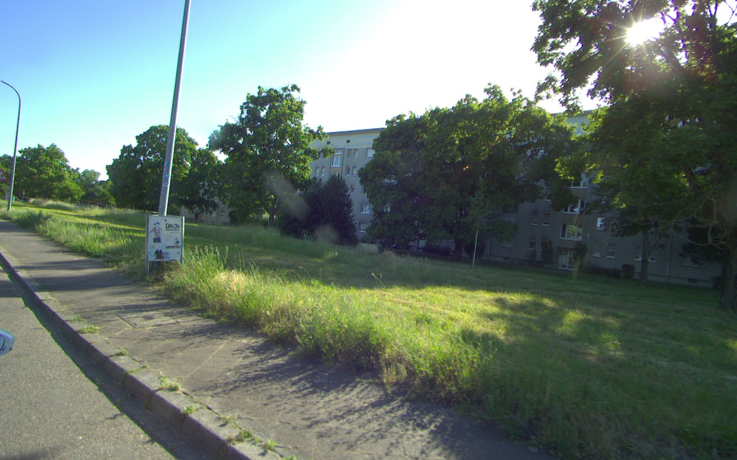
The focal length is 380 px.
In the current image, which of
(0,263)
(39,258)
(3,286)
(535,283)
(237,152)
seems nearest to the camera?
(3,286)

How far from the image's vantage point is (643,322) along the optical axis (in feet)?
28.0

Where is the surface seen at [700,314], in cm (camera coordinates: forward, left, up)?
(1108, -965, -210)

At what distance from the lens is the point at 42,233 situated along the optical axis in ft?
49.0

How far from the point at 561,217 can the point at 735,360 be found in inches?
1511

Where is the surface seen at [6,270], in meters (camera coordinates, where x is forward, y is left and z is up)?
(8.02, 7.70, -0.62)

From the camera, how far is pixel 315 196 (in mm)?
43881

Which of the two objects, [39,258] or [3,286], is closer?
[3,286]

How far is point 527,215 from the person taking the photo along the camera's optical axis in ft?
140

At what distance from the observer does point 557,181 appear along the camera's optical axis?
29.5 meters

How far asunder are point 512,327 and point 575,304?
5263 mm

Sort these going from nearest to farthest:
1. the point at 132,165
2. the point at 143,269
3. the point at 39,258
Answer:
the point at 143,269 < the point at 39,258 < the point at 132,165

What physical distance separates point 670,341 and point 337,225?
1470 inches

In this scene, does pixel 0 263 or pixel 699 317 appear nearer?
pixel 0 263

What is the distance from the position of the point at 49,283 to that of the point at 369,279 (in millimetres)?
7438

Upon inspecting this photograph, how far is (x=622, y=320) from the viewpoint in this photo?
8.55m

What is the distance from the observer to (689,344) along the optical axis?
6.55 m

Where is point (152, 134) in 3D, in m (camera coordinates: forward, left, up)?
(64.14, 36.90, 17.29)

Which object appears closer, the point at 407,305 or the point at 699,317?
the point at 407,305

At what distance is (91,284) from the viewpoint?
280 inches

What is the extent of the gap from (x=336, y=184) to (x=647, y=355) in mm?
39859

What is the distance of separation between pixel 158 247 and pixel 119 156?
6710 centimetres

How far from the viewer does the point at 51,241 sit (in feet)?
43.6
